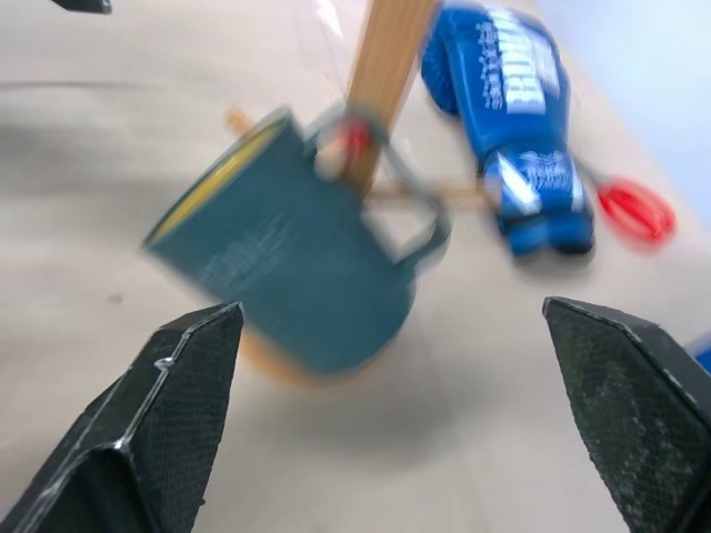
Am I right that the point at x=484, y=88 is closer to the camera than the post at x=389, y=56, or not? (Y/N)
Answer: N
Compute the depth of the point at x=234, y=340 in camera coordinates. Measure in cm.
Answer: 9.7 centimeters
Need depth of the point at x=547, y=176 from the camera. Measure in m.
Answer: 0.322 meters
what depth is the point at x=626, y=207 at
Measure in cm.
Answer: 38.8 centimeters
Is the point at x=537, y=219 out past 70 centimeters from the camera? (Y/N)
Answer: N
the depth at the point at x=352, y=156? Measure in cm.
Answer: 19.1 centimeters
